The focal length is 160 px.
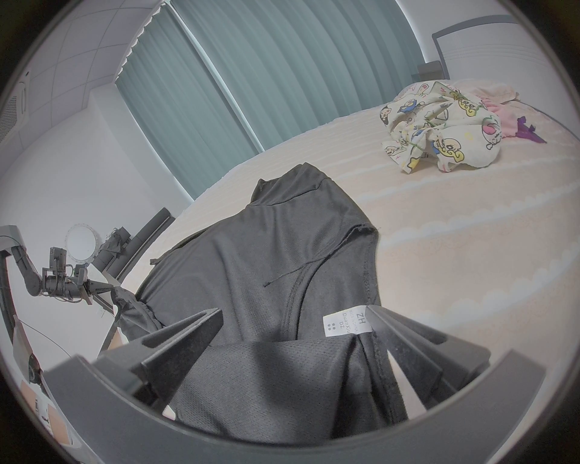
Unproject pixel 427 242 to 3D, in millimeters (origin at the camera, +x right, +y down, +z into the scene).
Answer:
(116, 9, 106)

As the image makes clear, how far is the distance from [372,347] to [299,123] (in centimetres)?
164.8

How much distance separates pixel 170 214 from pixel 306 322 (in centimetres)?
262.3

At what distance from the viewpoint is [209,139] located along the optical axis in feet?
5.158

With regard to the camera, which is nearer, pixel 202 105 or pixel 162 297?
pixel 162 297

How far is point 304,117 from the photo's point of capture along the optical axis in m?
1.253

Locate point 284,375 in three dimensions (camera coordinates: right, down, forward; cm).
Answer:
(-0.3, 9.4, 8.1)

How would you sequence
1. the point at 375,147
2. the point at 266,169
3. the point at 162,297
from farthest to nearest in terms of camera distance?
the point at 266,169, the point at 375,147, the point at 162,297

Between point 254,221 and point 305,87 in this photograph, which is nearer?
point 254,221

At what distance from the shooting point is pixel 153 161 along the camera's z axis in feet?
5.777

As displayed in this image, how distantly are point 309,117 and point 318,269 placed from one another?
1.557 m

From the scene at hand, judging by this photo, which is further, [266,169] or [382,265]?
[266,169]

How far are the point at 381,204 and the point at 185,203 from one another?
2.756 metres

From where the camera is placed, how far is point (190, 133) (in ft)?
5.011

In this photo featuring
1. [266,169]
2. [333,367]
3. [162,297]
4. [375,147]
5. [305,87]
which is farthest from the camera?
[305,87]

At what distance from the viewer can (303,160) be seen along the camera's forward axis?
1.434 feet

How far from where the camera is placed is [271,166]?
0.586 metres

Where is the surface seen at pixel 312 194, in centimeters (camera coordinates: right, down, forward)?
(3.5, -5.9, 24.1)

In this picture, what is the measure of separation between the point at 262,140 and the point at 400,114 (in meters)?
1.543

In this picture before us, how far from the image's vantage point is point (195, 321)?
67 mm

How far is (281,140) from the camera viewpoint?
1.460 m

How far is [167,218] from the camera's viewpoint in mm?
1951

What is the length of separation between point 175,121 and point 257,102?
1137mm
